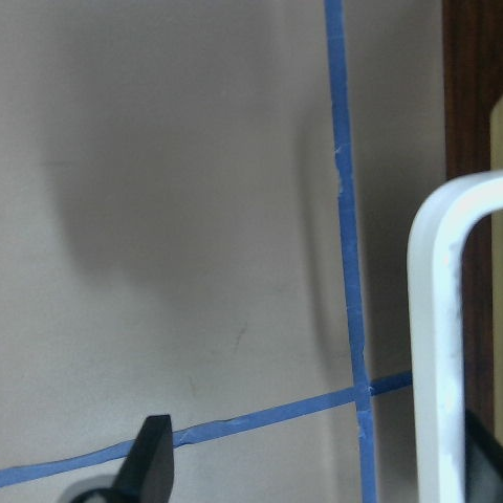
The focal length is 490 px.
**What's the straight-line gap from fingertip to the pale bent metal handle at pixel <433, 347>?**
Measured from the fingertips, the pale bent metal handle at pixel <433, 347> is 5.0cm away.

